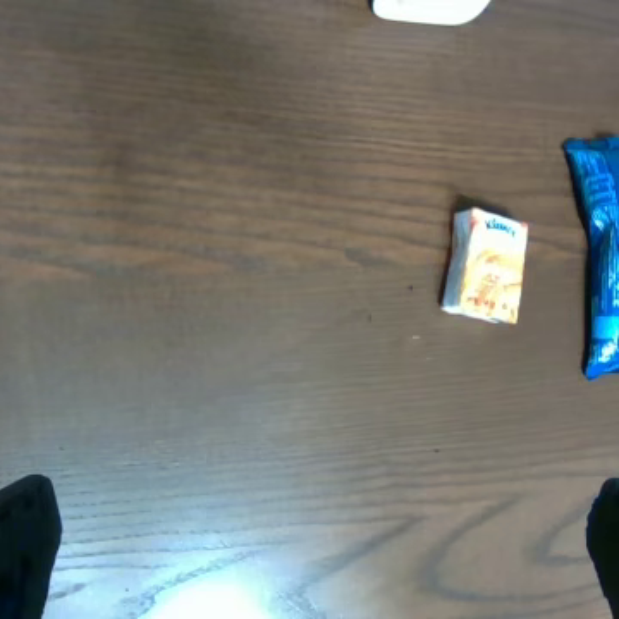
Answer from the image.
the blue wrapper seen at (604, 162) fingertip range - 445mm
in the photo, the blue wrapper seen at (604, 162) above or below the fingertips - above
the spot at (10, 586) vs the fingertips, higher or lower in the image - lower
